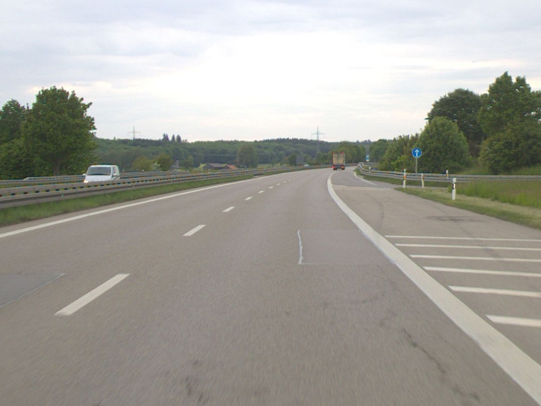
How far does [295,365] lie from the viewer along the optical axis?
39.5 ft

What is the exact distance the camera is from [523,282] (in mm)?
20026

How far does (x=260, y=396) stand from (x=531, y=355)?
307cm

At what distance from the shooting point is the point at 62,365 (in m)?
11.9

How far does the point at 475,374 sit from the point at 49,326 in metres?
4.71

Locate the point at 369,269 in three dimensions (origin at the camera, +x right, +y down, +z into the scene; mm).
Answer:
(1399, 936, 22556)

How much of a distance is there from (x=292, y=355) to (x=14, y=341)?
2.48 meters

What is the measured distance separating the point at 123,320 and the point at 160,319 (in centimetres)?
36

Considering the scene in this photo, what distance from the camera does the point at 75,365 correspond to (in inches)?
469

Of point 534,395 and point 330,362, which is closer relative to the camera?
point 534,395

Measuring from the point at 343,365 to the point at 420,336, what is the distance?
2114mm

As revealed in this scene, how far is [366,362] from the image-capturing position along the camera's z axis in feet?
39.8

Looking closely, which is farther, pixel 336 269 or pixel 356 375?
pixel 336 269

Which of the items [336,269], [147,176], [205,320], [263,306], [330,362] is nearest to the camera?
[330,362]

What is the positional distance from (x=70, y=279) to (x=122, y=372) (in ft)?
29.2

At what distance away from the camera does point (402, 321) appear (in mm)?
15354

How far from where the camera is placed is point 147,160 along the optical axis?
245 feet

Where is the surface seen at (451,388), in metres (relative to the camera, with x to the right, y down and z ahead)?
(1.23, 1.25, 10.84)

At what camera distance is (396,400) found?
10.2 metres

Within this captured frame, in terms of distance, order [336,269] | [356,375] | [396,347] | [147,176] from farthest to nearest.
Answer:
1. [147,176]
2. [336,269]
3. [396,347]
4. [356,375]

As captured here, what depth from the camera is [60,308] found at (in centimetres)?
1647

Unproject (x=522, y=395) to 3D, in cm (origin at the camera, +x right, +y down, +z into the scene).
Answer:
(165, 125, 1041)

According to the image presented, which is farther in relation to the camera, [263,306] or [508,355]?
[263,306]
